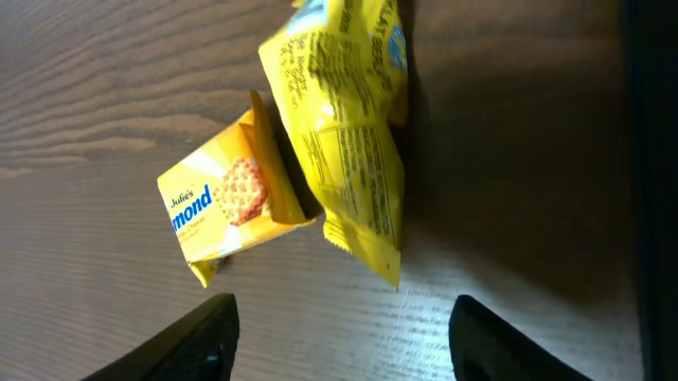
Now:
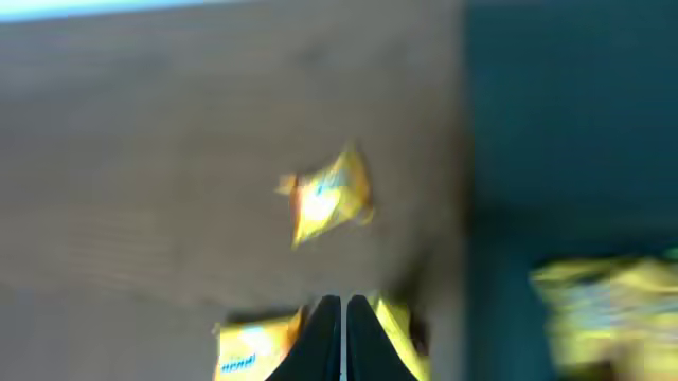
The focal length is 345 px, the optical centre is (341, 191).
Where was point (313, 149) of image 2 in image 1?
out of view
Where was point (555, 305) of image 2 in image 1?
out of view
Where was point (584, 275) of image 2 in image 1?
out of view
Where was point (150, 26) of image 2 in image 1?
out of view
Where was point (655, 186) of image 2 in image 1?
out of view
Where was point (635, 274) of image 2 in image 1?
out of view
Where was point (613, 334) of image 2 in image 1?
out of view
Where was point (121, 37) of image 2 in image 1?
out of view
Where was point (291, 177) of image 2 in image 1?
out of view
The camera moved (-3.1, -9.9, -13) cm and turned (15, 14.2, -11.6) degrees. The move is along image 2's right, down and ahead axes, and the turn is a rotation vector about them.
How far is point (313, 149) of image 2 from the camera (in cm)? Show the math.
Match in image 1: out of view, so can't triangulate
Depth: about 32.3 cm
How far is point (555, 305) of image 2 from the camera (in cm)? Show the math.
Match in image 1: out of view, so can't triangulate
Depth: about 24.0 cm
